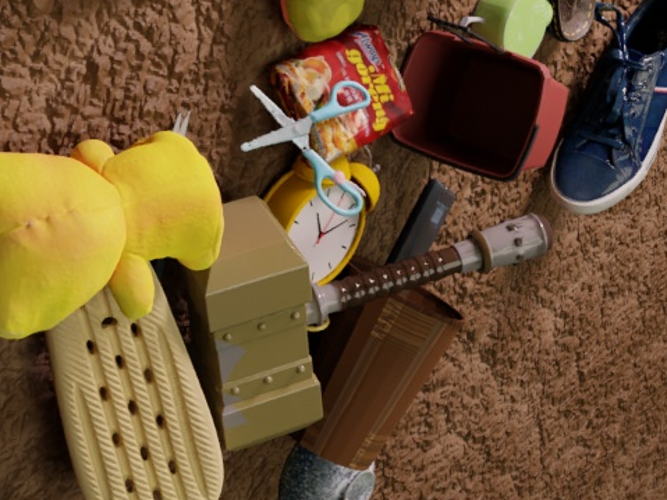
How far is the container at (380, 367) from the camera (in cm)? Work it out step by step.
Edges: (423, 287), (315, 454)
Actual span ~ 18.9 cm
Span in the image = sqrt((423 - 315)**2 + (454 - 287)**2) = 199 px
Focal length ~ 1280 px
Depth = focal length * actual span / span in the image = 1280 * 18.9 / 199 = 121.6 cm
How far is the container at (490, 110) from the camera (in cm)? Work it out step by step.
Edges: (401, 71), (557, 140)
Actual span ~ 15.9 cm
Span in the image = sqrt((557 - 401)**2 + (140 - 71)**2) = 171 px
Depth = focal length * actual span / span in the image = 1280 * 15.9 / 171 = 119.0 cm
